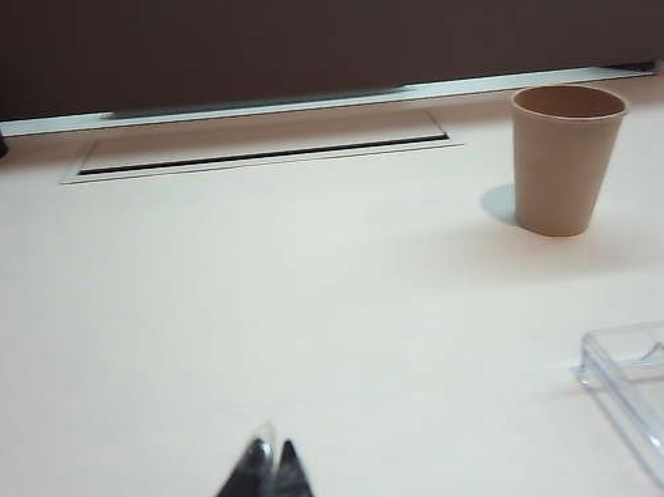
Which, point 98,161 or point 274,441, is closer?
point 274,441

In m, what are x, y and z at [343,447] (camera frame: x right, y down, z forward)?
(0.006, 0.095, 0.288)

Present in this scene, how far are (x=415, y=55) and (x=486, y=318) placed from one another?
1.333ft

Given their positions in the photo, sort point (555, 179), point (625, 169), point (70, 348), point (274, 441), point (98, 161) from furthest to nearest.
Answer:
point (98, 161) > point (625, 169) > point (555, 179) > point (70, 348) > point (274, 441)

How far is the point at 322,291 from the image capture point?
39.6 cm

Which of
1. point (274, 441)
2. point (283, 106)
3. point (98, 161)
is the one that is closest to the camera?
point (274, 441)

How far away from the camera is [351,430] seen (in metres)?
0.296

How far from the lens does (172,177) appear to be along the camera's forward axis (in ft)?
1.851

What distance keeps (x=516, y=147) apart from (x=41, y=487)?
354 mm

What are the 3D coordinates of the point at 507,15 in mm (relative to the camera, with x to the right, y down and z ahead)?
(196, -262, 660)

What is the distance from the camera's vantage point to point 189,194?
20.93 inches

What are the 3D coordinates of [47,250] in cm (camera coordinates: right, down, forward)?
(-22.0, 0.1, 46.0)

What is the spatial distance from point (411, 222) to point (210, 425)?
0.232m

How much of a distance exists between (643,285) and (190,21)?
1.630ft

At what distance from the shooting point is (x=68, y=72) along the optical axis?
634 mm

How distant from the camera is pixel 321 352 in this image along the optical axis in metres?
0.345

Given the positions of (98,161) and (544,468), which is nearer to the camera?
(544,468)

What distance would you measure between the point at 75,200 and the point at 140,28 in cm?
21.0

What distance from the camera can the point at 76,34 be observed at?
2.012 ft

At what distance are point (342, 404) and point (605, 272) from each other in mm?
205

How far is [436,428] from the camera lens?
29.5 cm

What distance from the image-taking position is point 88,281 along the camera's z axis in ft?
1.377

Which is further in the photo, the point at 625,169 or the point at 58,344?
the point at 625,169
